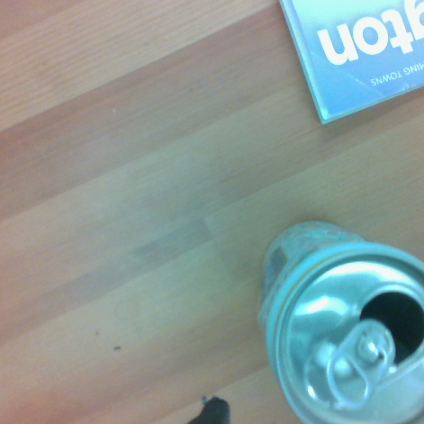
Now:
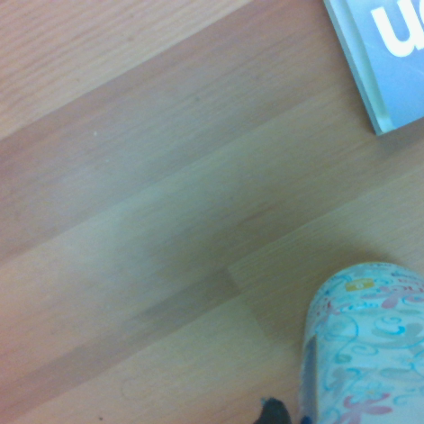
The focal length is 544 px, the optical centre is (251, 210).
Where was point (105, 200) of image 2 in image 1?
[116, 160]
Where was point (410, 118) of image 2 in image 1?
[344, 110]
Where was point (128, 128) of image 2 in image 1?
[137, 108]
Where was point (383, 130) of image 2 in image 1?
[325, 119]
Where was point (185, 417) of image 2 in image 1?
[164, 334]
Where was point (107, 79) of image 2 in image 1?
[125, 72]
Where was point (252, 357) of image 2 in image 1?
[219, 290]
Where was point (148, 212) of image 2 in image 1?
[147, 172]
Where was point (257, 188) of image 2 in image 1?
[230, 159]
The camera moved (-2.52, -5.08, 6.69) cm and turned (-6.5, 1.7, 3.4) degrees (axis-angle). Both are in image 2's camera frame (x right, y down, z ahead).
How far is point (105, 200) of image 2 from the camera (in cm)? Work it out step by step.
Match in image 1: (116, 160)
Lens distortion: small
Corrected for the turn = (116, 160) rotated by (6.5, -1.7, -3.4) degrees = (92, 105)
Parallax in y = 105 - 200 = -95 px
Pixels from centre = 105 - 210 = -105 px
Depth = (focal length · move down - pixels from centre · move ahead) / parallax = (544 · (-5.08) - (-105) · 6.69) / (-95) = (-2763.52 - (-702.45)) / (-95) = -2061.07 / (-95) = 21.7 cm
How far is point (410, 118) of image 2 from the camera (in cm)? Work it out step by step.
Match in image 1: (344, 110)
Lens distortion: small
Corrected for the turn = (344, 110) rotated by (6.5, -1.7, -3.4) degrees = (322, 40)
Parallax in x = 322 - 410 = -88 px
Pixels from centre = 322 - 251 = 71 px
Depth = (focal length · move right - pixels from centre · move ahead) / parallax = (544 · (-2.52) - 71 · 6.69) / (-88) = (-1370.88 - 474.99) / (-88) = -1845.87 / (-88) = 21.0 cm
